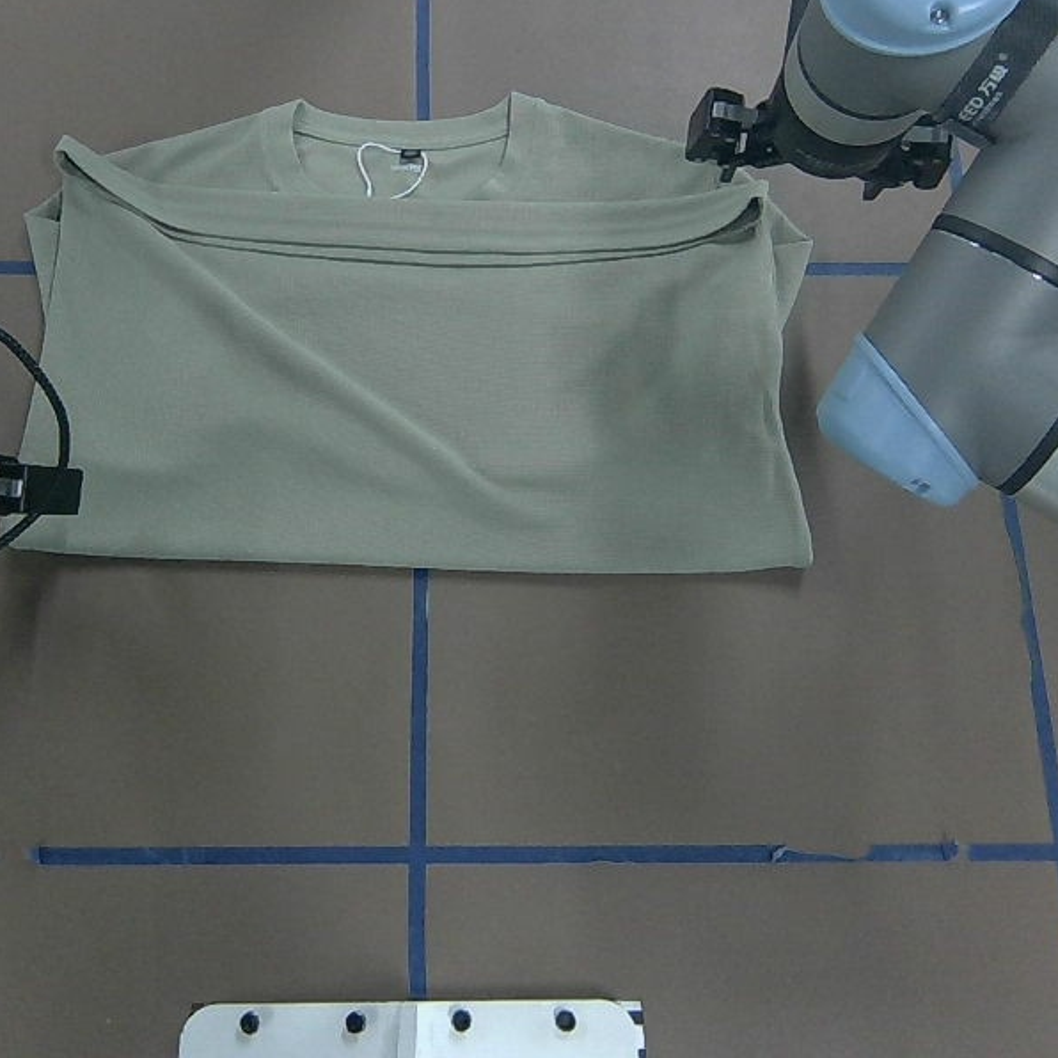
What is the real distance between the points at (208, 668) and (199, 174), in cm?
36.3
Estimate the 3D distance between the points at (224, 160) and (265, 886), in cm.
50.8
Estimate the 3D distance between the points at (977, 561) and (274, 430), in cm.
47.6
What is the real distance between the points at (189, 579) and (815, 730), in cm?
41.5
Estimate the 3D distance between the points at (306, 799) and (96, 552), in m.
0.21
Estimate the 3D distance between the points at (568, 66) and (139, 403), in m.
0.42
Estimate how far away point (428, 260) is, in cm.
89.2
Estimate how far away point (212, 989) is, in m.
0.73
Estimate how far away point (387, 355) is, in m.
0.86
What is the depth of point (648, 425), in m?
0.83
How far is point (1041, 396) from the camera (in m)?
0.51
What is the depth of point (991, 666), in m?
0.80
